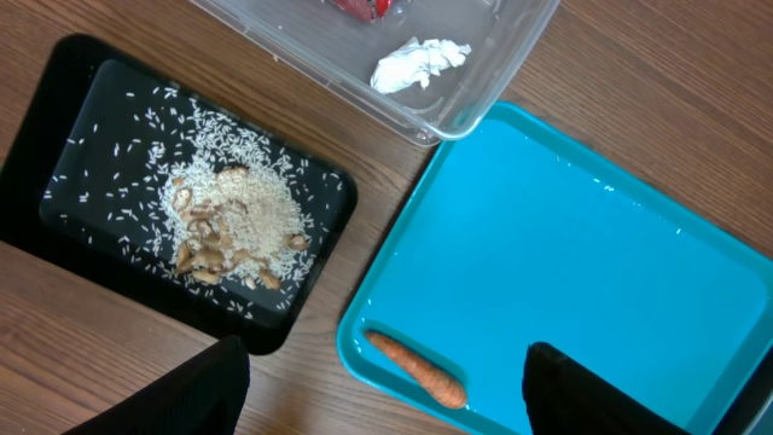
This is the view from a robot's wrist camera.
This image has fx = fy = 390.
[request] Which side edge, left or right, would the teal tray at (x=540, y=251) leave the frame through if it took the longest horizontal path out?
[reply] left
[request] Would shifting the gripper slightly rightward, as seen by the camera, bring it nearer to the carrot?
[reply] yes
